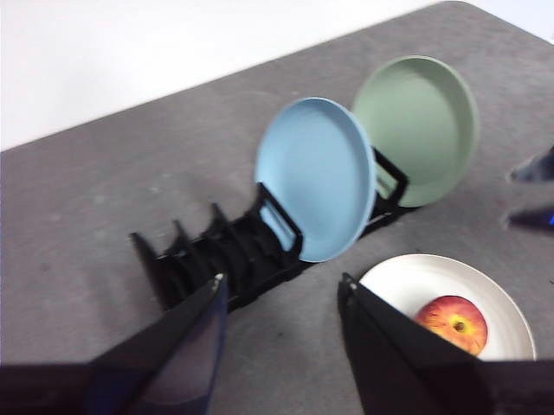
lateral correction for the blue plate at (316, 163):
right
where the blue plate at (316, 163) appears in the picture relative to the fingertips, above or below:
above
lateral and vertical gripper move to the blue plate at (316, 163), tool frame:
right 4.3 centimetres, down 5.3 centimetres
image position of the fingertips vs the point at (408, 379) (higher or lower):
higher
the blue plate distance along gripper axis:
38.5 centimetres
